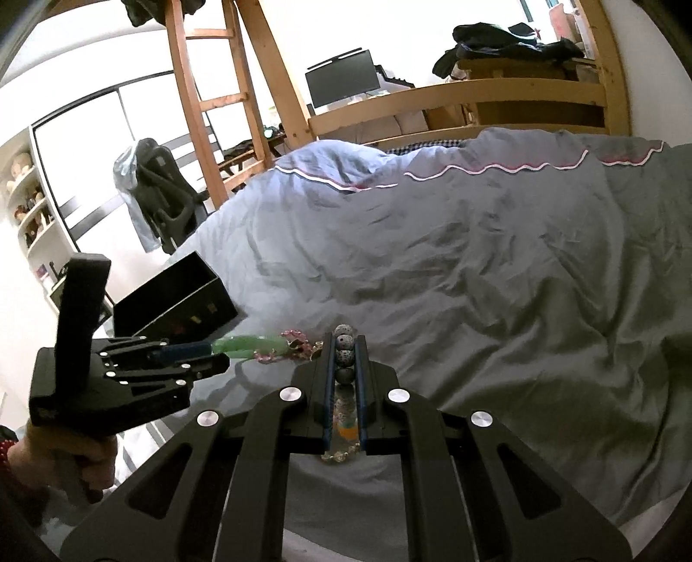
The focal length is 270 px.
From where this photo was taken, how far away is the point at <227, 110>? Roughly is fine. Spell it out.
Answer:
Two hundred seven centimetres.
camera to the point at <221, 407> distance pls
Roughly is fine. Spell it out.
Answer:
Twenty-one centimetres.
Tell which is farther away: the point at <540, 223> or the point at <499, 173>.
Answer:
The point at <499, 173>.
Check: the point at <447, 271> nearer than 10 centimetres to camera? Return a boolean.
Answer:
False
The point at <427, 487> vs the point at <314, 145>: is the first one nearer the camera? Return a boolean.
Answer:
True
